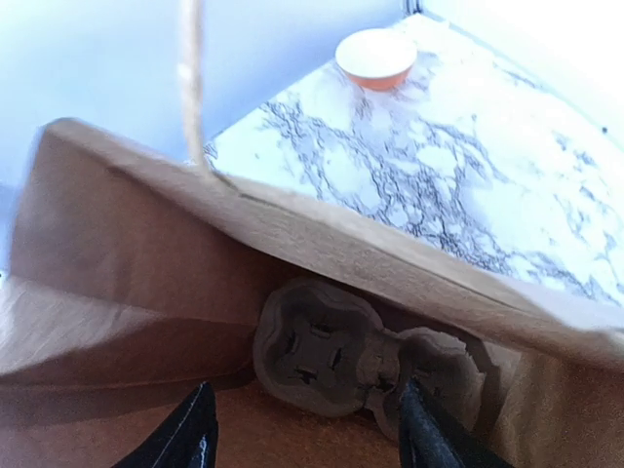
**How far back from pixel (535, 266) is pixel (333, 189) along the optical axis, in mm?**
105 millimeters.

**what depth is pixel (37, 111) at
(Unit: mm)**
346 millimeters.

**Compare pixel (450, 448) with pixel (546, 158): which one is closer to the camera?**
Pixel (450, 448).

**How far from the camera would you say pixel (383, 117) is, in mm?**
446 millimeters.

**is pixel (196, 396) closer than 100 millimeters to the camera**
Yep.

**If I drew a straight line from pixel (535, 266) to pixel (196, 396), how long would it be, in mm?**
371 millimeters.

